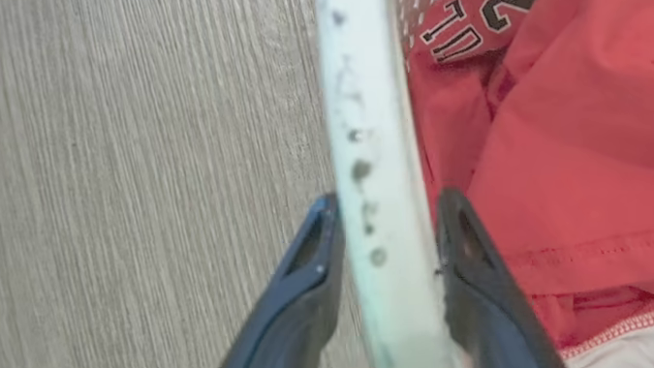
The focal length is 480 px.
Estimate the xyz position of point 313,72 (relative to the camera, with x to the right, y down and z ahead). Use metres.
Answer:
(-0.007, -0.056, 0.235)

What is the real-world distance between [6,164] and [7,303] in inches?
2.59

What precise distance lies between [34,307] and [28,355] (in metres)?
0.023

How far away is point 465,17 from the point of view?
6.61 inches

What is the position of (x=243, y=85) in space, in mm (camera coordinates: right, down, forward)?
(-40, -49, 238)

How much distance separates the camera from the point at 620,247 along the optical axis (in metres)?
0.149

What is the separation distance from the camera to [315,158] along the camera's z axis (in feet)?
0.770

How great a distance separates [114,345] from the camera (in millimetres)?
244

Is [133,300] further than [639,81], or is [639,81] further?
[133,300]

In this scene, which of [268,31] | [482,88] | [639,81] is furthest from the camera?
[268,31]

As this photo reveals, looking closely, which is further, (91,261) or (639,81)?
(91,261)

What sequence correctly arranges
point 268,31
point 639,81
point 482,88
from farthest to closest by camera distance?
point 268,31 → point 482,88 → point 639,81

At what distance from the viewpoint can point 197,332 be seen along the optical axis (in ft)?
0.786

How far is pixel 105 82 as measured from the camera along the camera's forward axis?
24.2cm

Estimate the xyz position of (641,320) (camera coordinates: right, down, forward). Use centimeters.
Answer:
(11.2, 5.0, 15.7)

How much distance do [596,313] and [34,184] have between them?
0.830ft

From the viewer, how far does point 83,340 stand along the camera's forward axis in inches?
9.66

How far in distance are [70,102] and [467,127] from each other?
7.41 inches

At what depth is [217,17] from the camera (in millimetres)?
239

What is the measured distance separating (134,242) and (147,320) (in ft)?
0.121

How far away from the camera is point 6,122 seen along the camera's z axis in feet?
0.809

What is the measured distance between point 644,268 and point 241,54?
0.649 ft

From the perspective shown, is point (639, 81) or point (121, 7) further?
point (121, 7)
